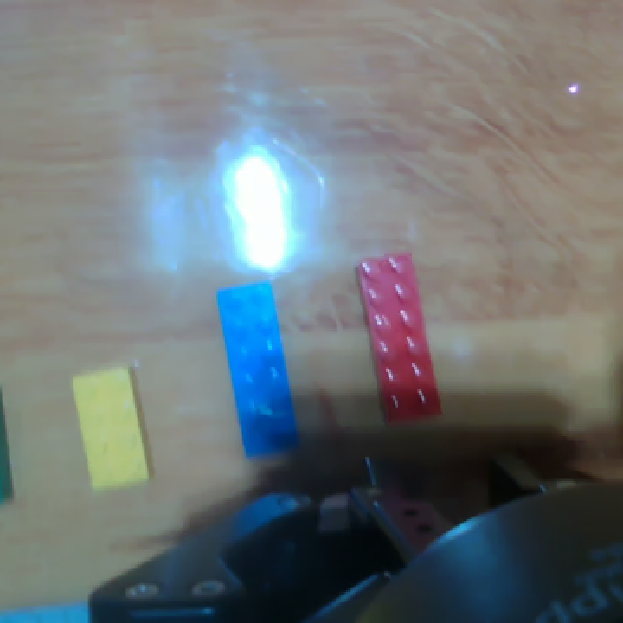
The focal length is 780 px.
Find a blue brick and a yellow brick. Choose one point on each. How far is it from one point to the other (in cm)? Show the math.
Blue brick: at (248, 308), depth ≈ 22.7 cm
Yellow brick: at (113, 449), depth ≈ 22.4 cm
Gap across the image ≈ 5.6 cm
Depth gap = 22.7 - 22.4 = 0.3 cm
Distance = sqrt(gap across the image^2 + depth gap^2) = sqrt(5.6^2 + 0.3^2) = 5.6 cm
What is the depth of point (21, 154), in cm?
23.2
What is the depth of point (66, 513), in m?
0.23
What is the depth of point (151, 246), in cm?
23.4
